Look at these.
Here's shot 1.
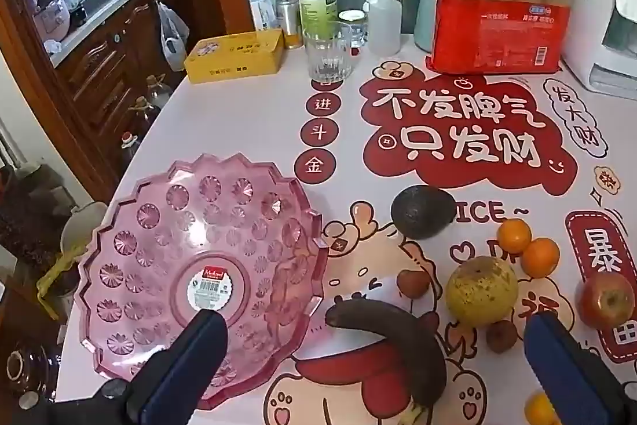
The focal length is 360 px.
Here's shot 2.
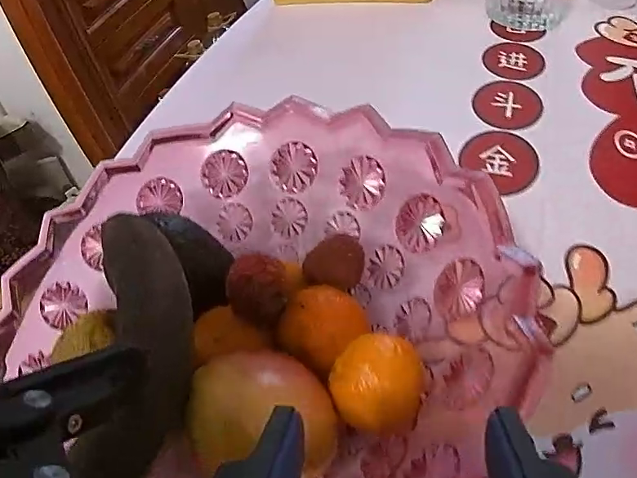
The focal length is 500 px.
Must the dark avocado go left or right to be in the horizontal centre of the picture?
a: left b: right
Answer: b
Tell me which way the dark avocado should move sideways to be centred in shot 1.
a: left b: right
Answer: a
